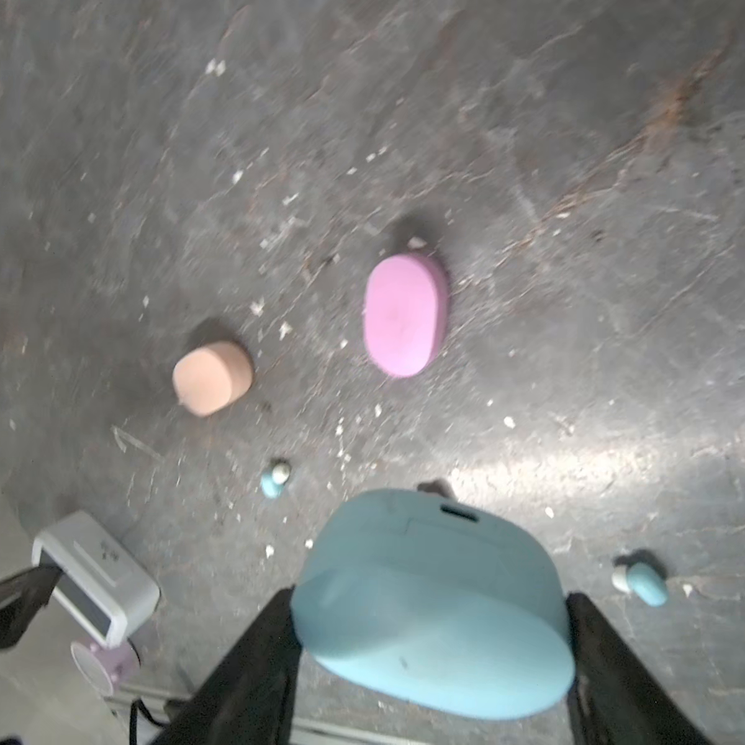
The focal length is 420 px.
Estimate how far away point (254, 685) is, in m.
0.07
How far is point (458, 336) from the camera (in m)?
0.23
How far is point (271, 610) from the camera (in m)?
0.09
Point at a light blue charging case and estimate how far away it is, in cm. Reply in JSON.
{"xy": [430, 614], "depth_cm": 7.8}
